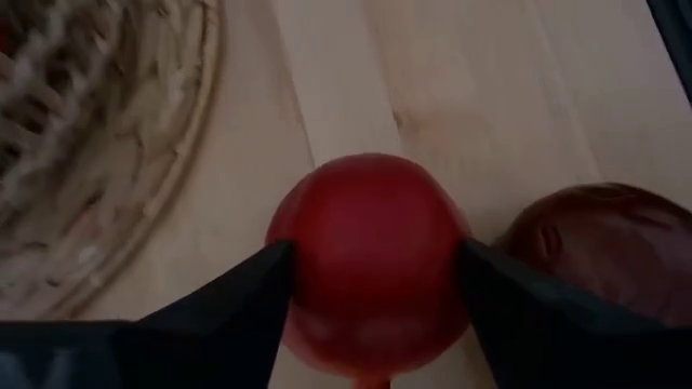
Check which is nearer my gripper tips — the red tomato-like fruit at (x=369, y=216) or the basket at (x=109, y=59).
the red tomato-like fruit
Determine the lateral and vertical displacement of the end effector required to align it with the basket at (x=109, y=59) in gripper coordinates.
left by 11.8 cm, up by 6.1 cm
